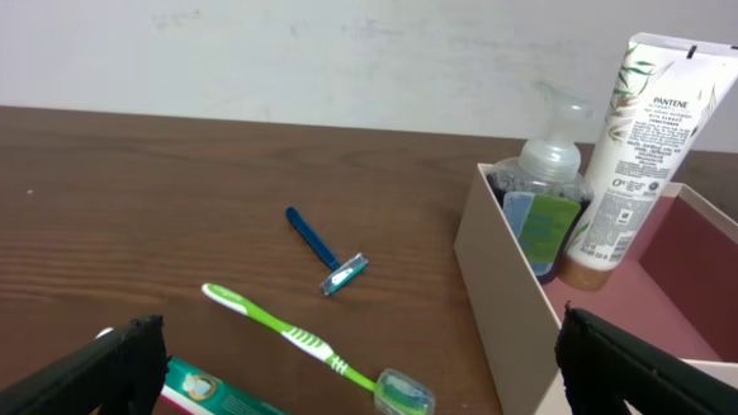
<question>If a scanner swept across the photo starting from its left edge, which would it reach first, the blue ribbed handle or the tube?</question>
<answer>the blue ribbed handle</answer>
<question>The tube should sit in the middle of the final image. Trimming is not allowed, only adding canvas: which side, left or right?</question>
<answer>right</answer>
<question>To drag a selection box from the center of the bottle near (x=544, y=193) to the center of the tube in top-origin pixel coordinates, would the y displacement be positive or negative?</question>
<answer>negative</answer>
